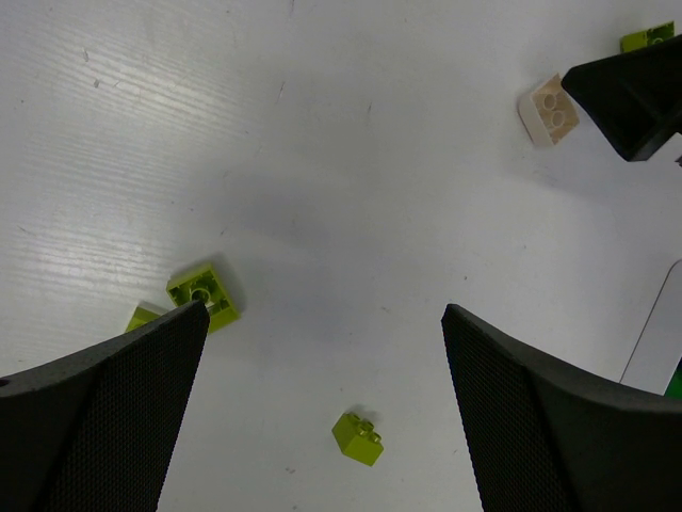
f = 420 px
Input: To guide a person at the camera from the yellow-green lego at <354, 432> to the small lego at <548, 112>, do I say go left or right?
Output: Right.
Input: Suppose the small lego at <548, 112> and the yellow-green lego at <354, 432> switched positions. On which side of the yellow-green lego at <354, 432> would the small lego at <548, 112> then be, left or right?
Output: Left.
